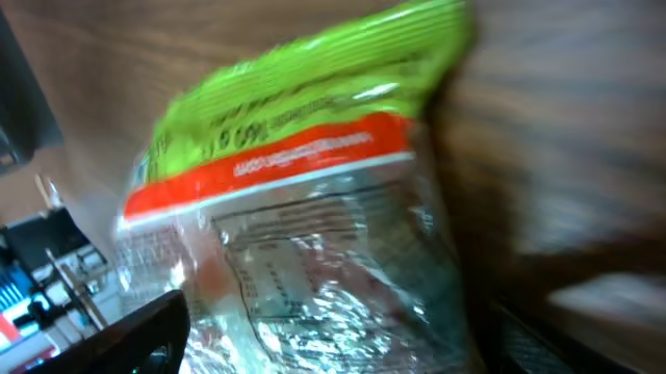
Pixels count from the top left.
Left or right: where is the snack packet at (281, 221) relative to the jaws? -> left
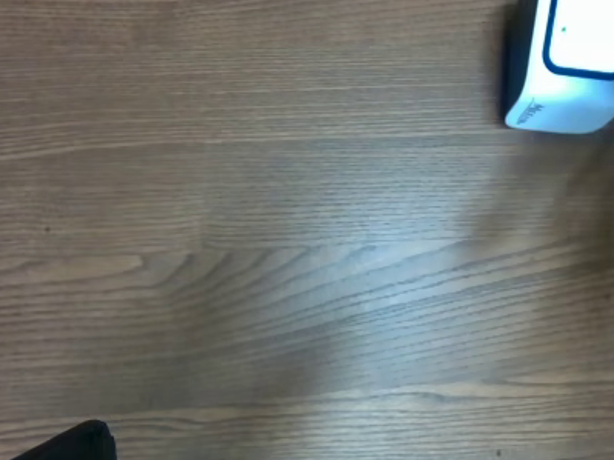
Left or right: where is the white barcode scanner relative to the jaws? -> right
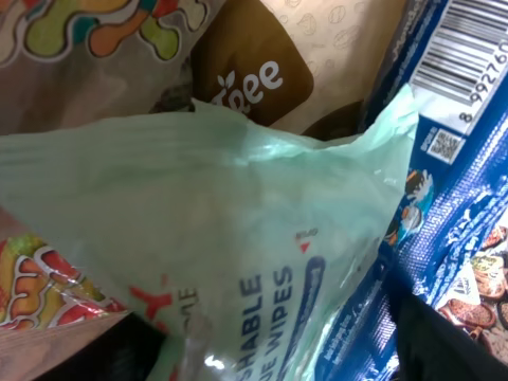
Left or right: where is the glossy blue packet relative to the jaws? -> right
